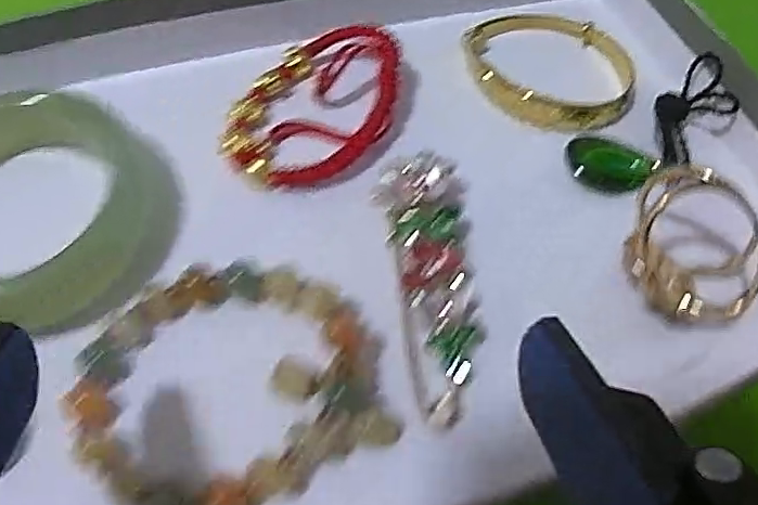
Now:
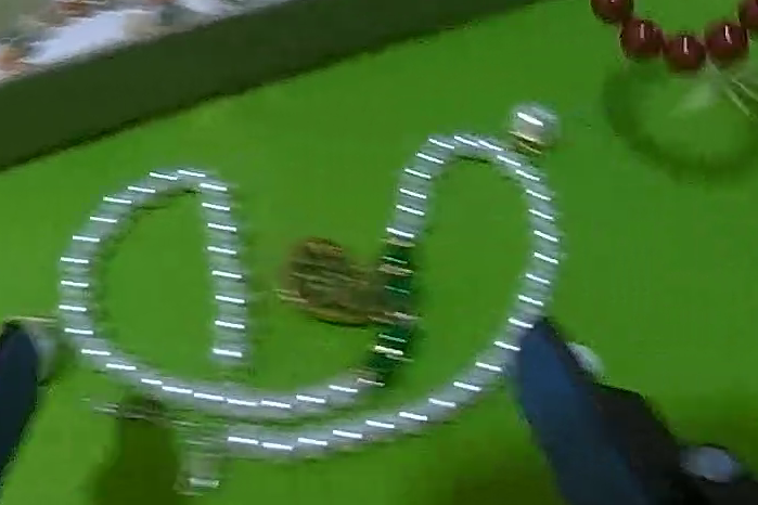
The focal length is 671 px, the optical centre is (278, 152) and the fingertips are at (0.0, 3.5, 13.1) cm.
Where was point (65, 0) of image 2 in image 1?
[182, 285]
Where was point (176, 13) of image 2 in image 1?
[360, 400]
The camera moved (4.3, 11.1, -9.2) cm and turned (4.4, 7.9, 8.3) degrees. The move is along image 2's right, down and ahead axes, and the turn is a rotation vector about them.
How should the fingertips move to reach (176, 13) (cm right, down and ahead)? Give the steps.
Match in image 1: (360, 400)
Lens distortion: small
With the camera's turn undone = (360, 400) rotated by (-4.4, -7.9, -8.3) degrees = (308, 449)
Disparity in y = 449 - 13 = 436 px
Pixels from centre = 449 - 152 = 297 px
Depth = (focal length × move down - pixels from centre × move ahead) / disparity = (671 × 11.1 - 297 × (-9.2)) / 436 = (7448.1 - (-2732.4)) / 436 = 10180.5 / 436 = 23.3 cm
Right of the camera ≈ -3.7 cm
Down from the camera ≈ -5.0 cm
Offset = (right, down, depth) - fingertips = (-3.7, -5.0, 23.3) - (0.0, 3.5, 13.1) = (-3.7, -8.5, 10.2) cm
If I closed now, would that point be between the fingertips? no
